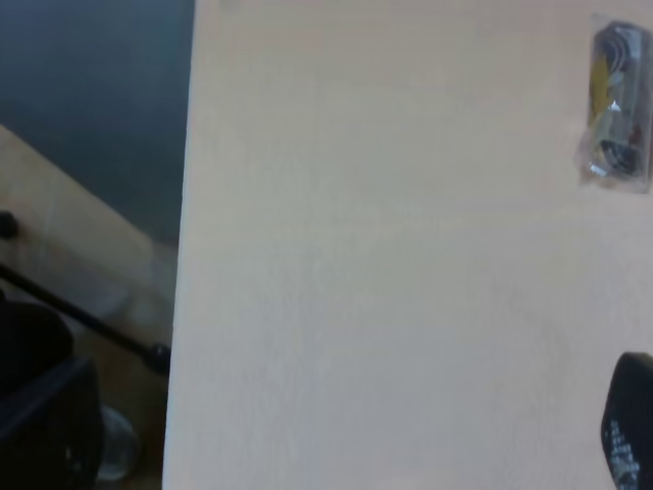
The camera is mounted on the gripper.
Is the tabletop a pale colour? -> Yes, the tabletop is pale.
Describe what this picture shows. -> A mostly bare, light-coloured tabletop seen from above, with a small clear plastic packet holding dark and yellow contents near the top right, a dark object at the right edge, and part of the floor and some black items visible on the left.
Compare point <514, 60> with point <523, 356>: which one is closer to the camera? Tell me briefly. -> Point <523, 356> is nearer the lens.
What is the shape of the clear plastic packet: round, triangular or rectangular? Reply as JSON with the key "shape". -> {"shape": "rectangular"}
